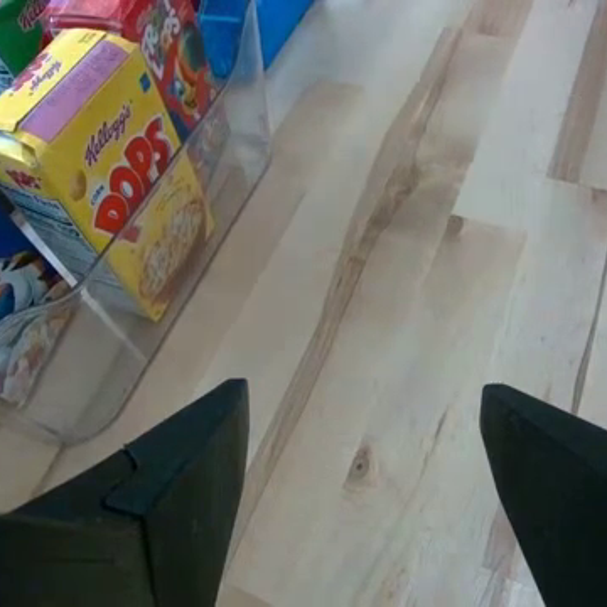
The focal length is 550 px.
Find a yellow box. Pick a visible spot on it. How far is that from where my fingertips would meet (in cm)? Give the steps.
Where the fingertips would meet: pixel (367, 404), depth ≈ 11.0 cm
Yellow box: pixel (73, 144), depth ≈ 21.1 cm
Forward = object depth - fingertip depth = 21.1 - 11.0 = 10.1 cm
Right of the fingertips ≈ -10.5 cm
Down from the fingertips ≈ -8.3 cm
Total distance = √(forward² + right² + down²) = √(10.1² + (-10.5)² + (-8.3)²) = 16.8 cm
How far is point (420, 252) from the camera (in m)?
0.306
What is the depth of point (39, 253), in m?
0.275
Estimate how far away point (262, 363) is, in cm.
28.3
